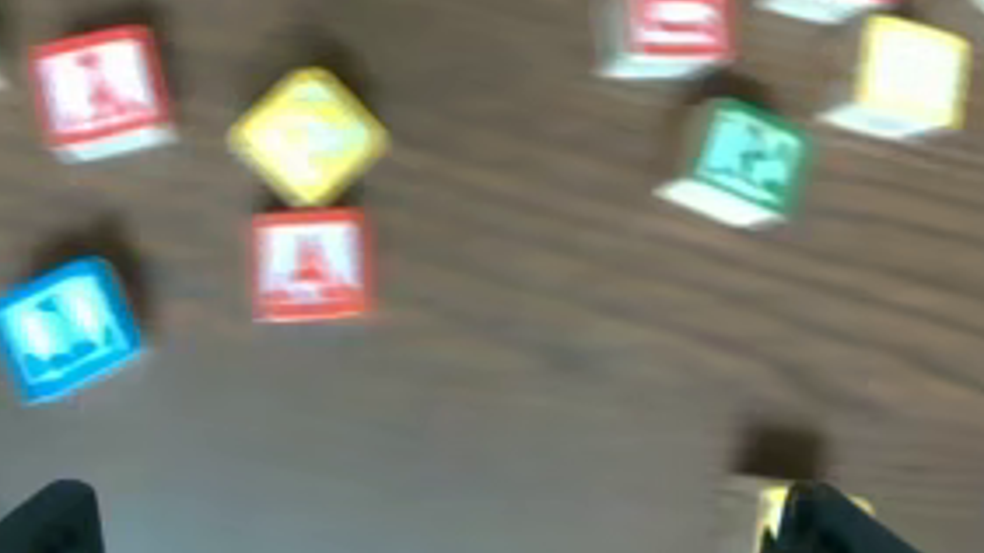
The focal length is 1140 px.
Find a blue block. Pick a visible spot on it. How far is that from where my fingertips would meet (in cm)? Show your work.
Where the fingertips would meet: pixel (417, 547), depth ≈ 9.5 cm
Blue block: pixel (64, 330), depth ≈ 30.8 cm
Ahead = object depth − fingertip depth = 30.8 − 9.5 = 21.3 cm
Right of the fingertips ≈ -9.8 cm
Down from the fingertips ≈ 1.7 cm
Total distance = √(ahead² + right² + down²) = √(21.3² + (-9.8)² + 1.7²) = 23.5 cm
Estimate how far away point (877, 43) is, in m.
0.356
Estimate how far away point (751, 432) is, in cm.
36.2
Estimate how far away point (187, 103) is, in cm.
35.3
